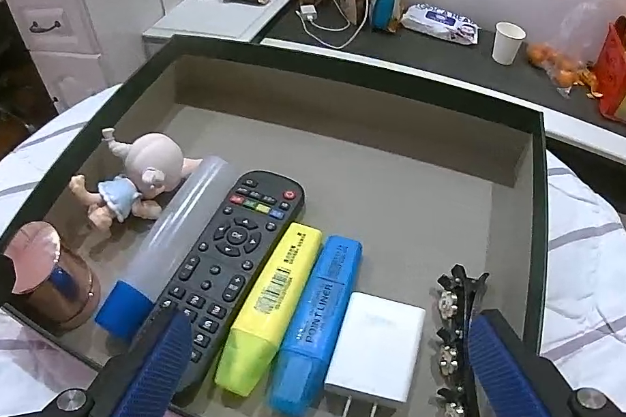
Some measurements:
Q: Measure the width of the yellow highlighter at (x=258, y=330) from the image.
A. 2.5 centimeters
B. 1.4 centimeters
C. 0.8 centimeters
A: A
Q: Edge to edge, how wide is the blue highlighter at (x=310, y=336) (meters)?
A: 0.025 meters
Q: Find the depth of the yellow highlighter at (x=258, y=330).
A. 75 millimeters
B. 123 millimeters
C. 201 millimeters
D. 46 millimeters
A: C
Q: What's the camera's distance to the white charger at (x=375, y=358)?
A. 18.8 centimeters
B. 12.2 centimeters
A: A
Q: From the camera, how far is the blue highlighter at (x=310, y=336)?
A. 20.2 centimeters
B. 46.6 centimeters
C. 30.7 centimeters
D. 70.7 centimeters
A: A
